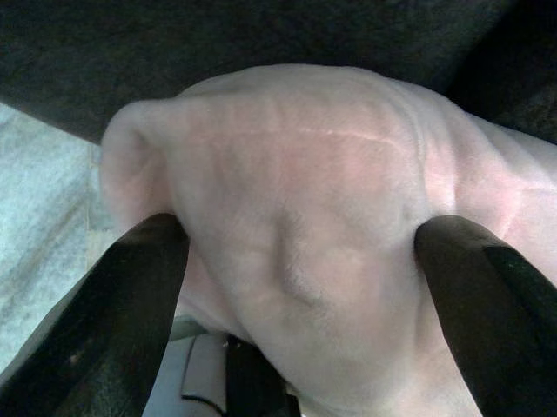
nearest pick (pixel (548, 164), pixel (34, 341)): Pixel (34, 341)
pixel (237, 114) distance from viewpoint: 0.075 m
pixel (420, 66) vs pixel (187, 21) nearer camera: Pixel (187, 21)
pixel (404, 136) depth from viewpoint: 0.084 m
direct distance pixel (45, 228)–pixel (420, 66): 0.533 m
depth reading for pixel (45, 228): 0.493 m
